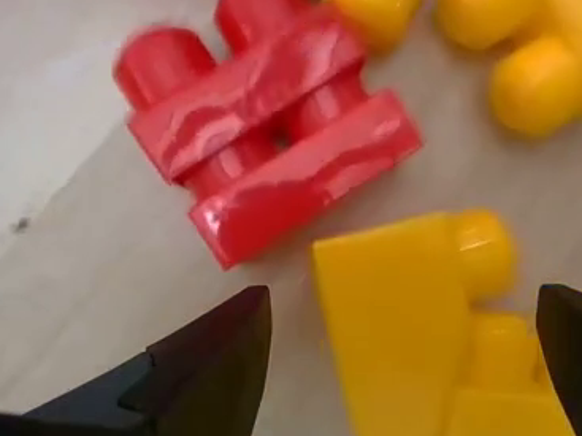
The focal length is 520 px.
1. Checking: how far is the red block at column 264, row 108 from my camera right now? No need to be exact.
approximately 131 mm
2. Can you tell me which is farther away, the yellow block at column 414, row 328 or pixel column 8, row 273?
pixel column 8, row 273
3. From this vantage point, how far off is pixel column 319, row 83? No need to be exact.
approximately 131 mm
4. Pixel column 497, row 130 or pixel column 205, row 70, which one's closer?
pixel column 205, row 70
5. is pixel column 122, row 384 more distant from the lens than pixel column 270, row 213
no
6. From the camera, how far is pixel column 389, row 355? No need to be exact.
approximately 130 mm
